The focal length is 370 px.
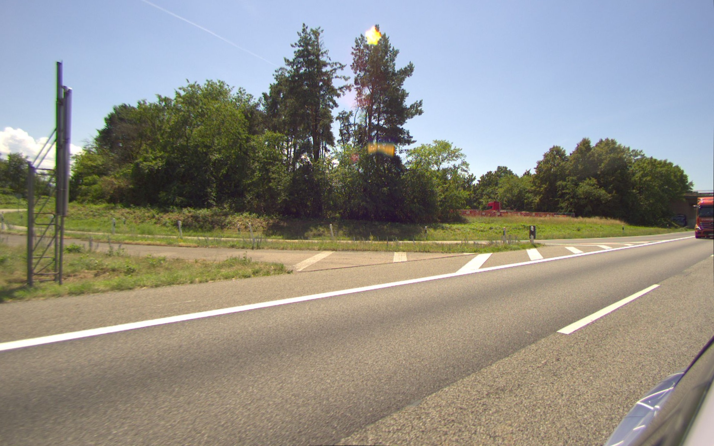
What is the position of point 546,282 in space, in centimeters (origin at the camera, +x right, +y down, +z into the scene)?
(446, 141, 847)

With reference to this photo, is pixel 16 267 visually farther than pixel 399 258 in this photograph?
No

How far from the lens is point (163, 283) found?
7.84 metres

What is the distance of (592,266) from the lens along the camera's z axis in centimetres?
1153

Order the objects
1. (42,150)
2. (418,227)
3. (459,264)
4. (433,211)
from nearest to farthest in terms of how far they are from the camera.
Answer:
1. (42,150)
2. (459,264)
3. (418,227)
4. (433,211)

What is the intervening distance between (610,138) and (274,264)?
86671 mm

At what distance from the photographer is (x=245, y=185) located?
40723 millimetres

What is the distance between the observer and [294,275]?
9195 mm

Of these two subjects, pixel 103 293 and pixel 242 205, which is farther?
pixel 242 205

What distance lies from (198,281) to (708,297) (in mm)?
10326

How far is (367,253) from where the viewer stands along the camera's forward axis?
14.3 metres

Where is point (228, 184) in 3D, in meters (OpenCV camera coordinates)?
(-13.41, -3.52, 40.04)

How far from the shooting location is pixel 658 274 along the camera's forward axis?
32.2ft

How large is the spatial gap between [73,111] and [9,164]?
95974 millimetres

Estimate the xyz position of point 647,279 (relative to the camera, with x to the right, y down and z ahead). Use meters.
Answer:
(7.19, 1.43, 8.98)

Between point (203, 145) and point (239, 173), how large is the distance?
7.61 meters

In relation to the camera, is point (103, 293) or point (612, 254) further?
point (612, 254)

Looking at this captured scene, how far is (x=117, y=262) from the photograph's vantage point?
10151mm

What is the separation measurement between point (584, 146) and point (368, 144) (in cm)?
6472

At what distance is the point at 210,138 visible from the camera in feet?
136

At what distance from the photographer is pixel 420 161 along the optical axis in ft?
119

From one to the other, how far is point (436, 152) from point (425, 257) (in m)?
26.6

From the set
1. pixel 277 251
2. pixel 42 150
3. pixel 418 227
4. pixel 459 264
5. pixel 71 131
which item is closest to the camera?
pixel 71 131
